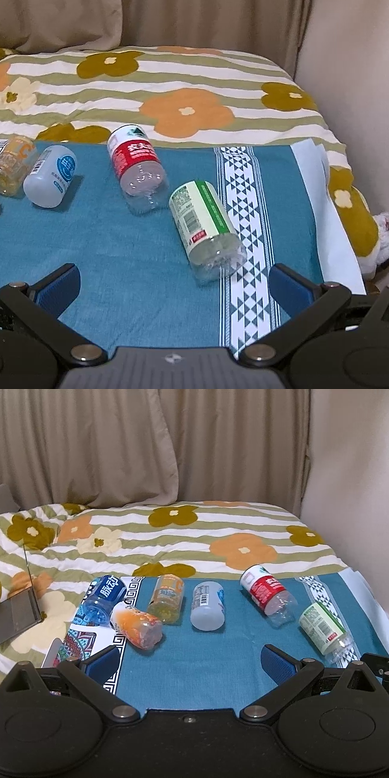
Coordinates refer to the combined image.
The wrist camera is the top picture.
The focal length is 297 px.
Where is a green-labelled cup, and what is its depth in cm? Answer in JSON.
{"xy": [205, 223], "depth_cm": 31.0}
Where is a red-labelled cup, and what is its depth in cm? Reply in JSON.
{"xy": [138, 165], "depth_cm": 36.8}
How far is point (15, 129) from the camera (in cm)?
83.2
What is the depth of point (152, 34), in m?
1.32
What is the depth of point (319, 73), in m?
1.08
